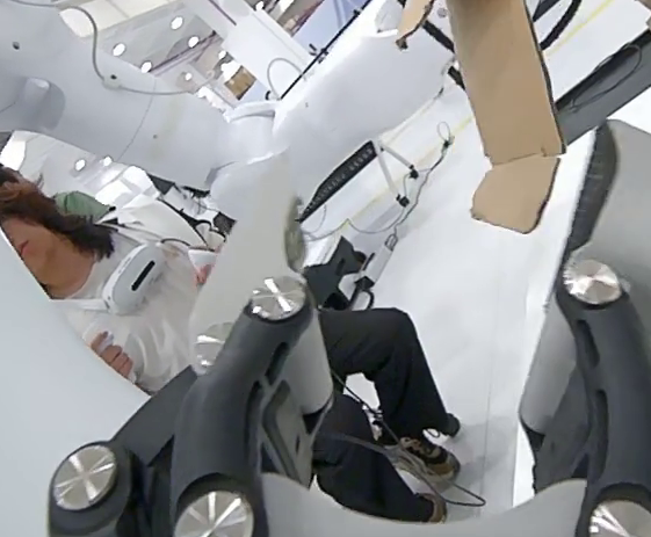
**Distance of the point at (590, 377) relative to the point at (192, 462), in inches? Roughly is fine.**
Roughly 2 in.

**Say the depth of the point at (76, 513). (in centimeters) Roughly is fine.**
I'd estimate 8 cm.

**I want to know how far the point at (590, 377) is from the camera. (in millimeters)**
The point at (590, 377) sits about 78 mm away.

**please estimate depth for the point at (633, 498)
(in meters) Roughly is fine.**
0.06 m or so.

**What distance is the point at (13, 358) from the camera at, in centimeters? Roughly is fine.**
36 cm.

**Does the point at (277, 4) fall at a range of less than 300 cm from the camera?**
no

